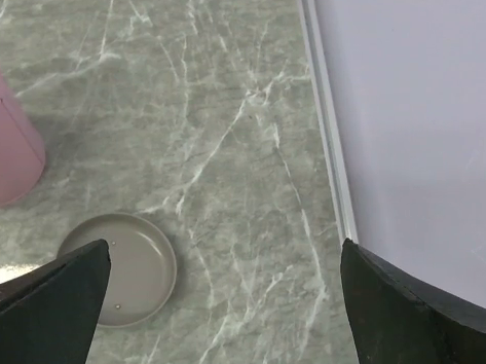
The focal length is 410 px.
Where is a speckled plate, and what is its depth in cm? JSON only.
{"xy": [143, 271], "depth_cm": 40.2}
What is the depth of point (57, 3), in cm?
47.0
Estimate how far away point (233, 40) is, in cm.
50.8
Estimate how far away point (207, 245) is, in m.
0.431
